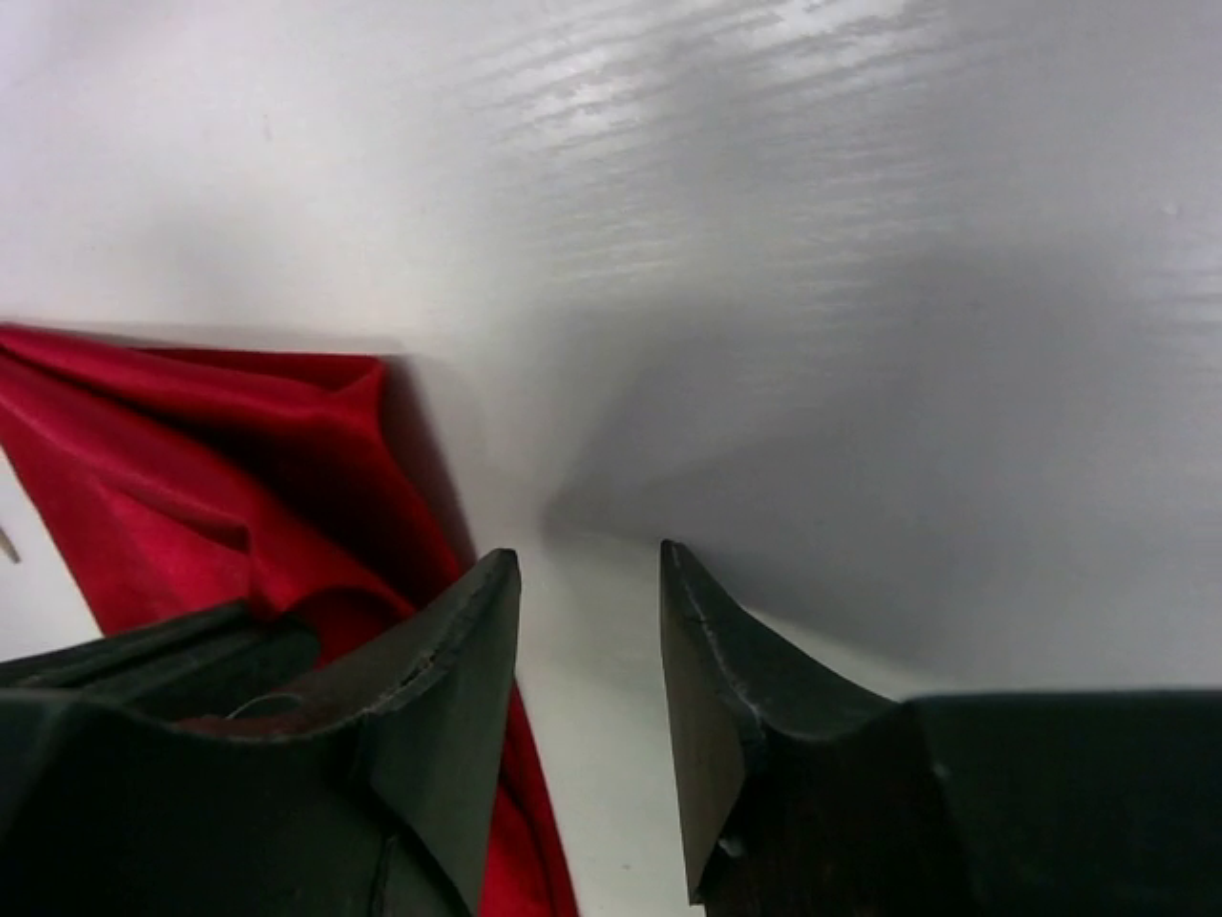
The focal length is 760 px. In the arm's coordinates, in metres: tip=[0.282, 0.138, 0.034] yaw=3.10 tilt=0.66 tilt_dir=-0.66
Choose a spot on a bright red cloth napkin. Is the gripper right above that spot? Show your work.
Bright red cloth napkin: pixel (197, 478)
Where the gripper would land: (614, 537)
Offset right in the picture ~ -0.104 m
Offset up in the picture ~ -0.002 m
Picture right, in the arm's axes = (cos(yaw), sin(yaw)) = (cos(3.10), sin(3.10)) = (-0.999, 0.042)
Picture up, in the arm's axes = (-sin(yaw), cos(yaw)) = (-0.042, -0.999)
Move = offset right * picture right + offset up * picture up = -0.104 * (-0.999, 0.042) + (-0.002) * (-0.042, -0.999) = (0.104, -0.002) m
Target = tip + move = (0.282, 0.138) + (0.104, -0.002) = (0.386, 0.136) m
Length of the move = sqrt(0.104**2 + (-0.002)**2) = 0.104 m
Lined up (within 0.02 m)? 0.104 >= 0.02, so no
